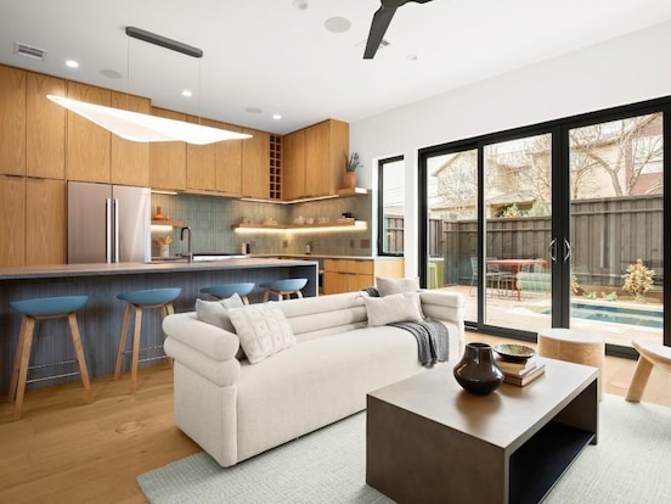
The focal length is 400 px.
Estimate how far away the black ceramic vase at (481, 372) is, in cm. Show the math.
Edge pixels: (478, 342), (478, 395)
True size ~ 24.9 cm
Apparent size = 395 - 342 = 53 px
Depth = focal length * true size / apparent size = 400 * 24.9 / 53 = 187.9 cm
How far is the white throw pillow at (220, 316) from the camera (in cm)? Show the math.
Edge pixels: (194, 305), (243, 305)
True size ~ 29.3 cm
Apparent size = 243 - 194 = 49 px
Depth = focal length * true size / apparent size = 400 * 29.3 / 49 = 239.2 cm
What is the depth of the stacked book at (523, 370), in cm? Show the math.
Edge pixels: (497, 365), (545, 364)
True size ~ 24.3 cm
Apparent size = sqrt((545 - 497)**2 + (365 - 364)**2) = 48 px
Depth = focal length * true size / apparent size = 400 * 24.3 / 48 = 202.5 cm
